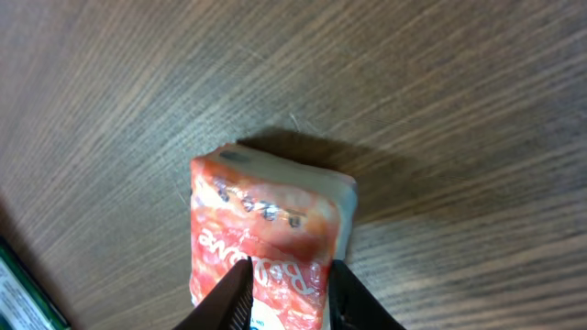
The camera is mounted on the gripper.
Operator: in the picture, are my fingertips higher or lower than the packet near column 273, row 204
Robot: Lower
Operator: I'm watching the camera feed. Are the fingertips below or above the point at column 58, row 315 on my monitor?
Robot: Above
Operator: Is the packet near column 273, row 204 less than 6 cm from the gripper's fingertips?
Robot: Yes
